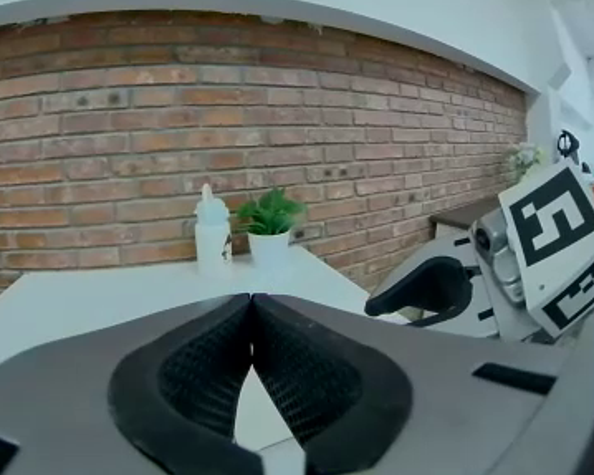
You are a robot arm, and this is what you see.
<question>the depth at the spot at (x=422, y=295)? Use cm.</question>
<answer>24.2 centimeters</answer>
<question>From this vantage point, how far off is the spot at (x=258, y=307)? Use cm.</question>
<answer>11.2 centimeters</answer>
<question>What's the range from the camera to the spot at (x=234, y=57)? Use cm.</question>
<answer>55.3 centimeters</answer>
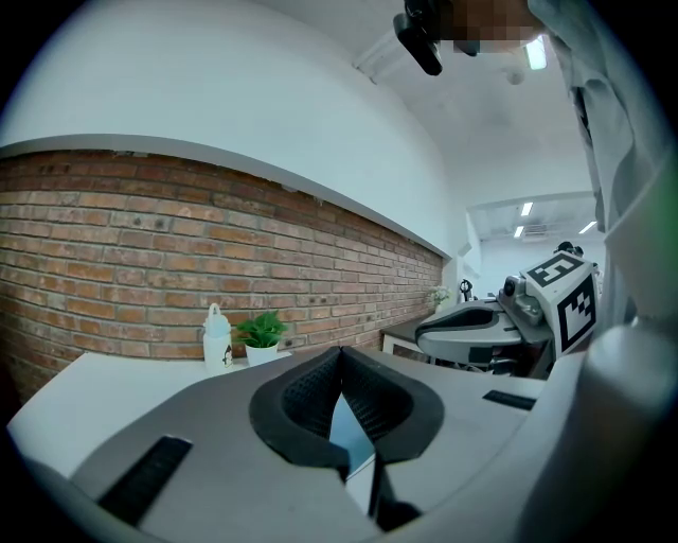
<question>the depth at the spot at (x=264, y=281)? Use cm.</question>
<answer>58.4 centimeters</answer>
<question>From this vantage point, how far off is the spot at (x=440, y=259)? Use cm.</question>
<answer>195.3 centimeters</answer>
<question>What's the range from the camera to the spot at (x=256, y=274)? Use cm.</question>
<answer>56.7 centimeters</answer>
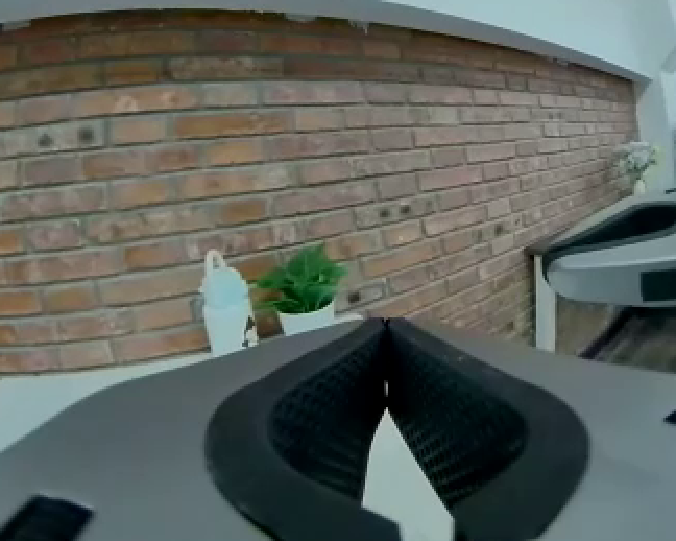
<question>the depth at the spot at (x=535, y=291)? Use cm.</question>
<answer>103.5 centimeters</answer>
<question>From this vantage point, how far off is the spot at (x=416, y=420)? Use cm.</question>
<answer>10.3 centimeters</answer>
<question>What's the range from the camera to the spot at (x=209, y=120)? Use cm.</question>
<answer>56.6 centimeters</answer>
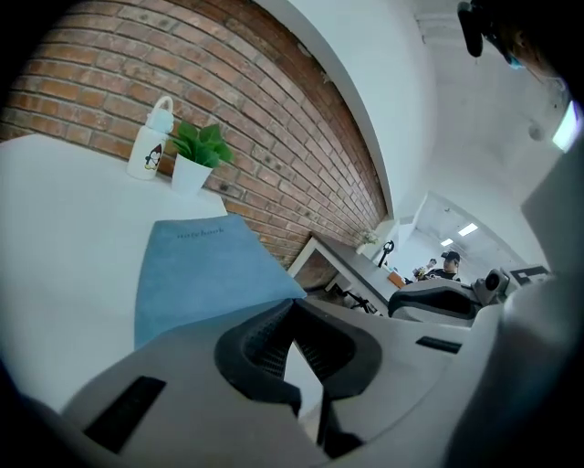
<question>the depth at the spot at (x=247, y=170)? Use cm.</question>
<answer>51.3 centimeters</answer>
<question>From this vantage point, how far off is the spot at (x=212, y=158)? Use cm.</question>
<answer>30.7 centimeters</answer>
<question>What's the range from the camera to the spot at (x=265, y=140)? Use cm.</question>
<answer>47.8 centimeters</answer>
